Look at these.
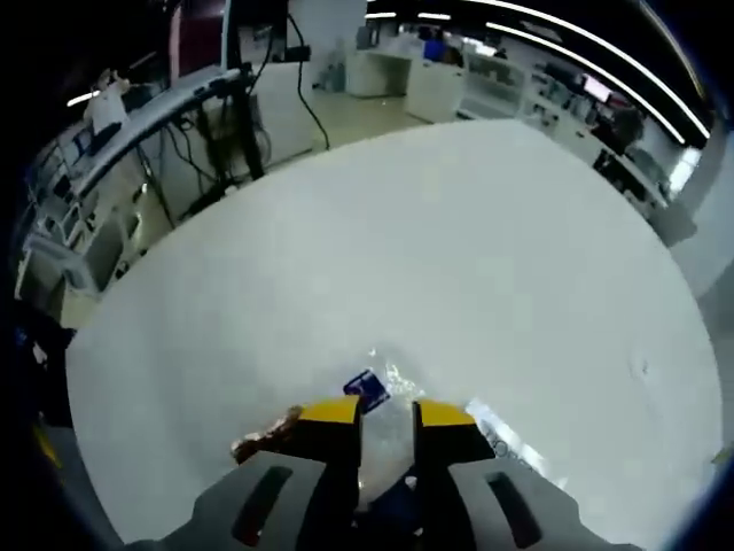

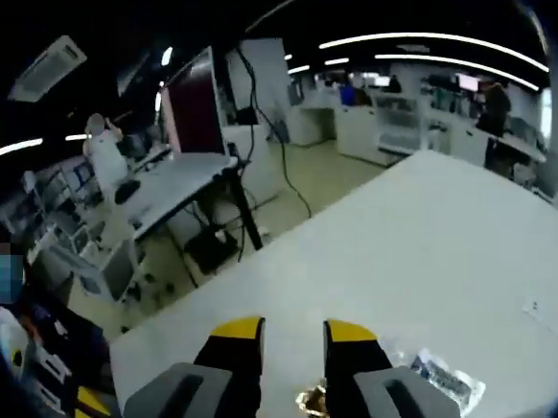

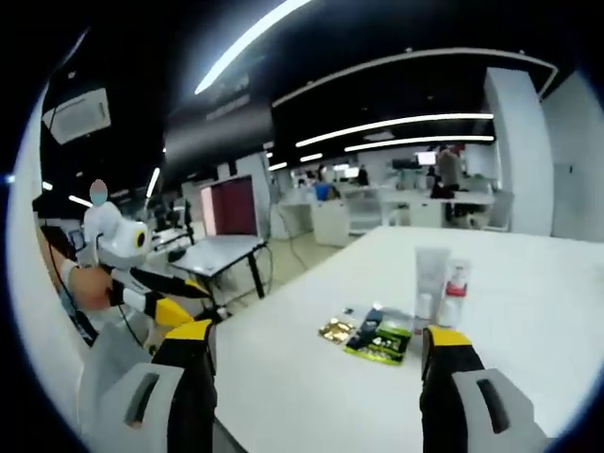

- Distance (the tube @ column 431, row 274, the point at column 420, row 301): 4.8 centimeters
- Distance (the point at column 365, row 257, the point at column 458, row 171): 331.4 centimeters
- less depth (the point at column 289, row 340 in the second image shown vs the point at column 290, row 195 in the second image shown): The point at column 289, row 340 in the second image shown
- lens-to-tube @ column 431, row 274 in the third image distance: 27.4 centimeters
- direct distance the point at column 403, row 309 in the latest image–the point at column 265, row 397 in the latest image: 35.1 centimeters
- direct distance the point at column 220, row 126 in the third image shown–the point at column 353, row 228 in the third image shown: 179.3 centimeters
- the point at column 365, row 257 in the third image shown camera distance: 75.9 centimeters
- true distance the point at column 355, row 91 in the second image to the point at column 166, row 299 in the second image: 291.9 centimeters
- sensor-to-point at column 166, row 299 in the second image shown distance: 116.5 centimeters
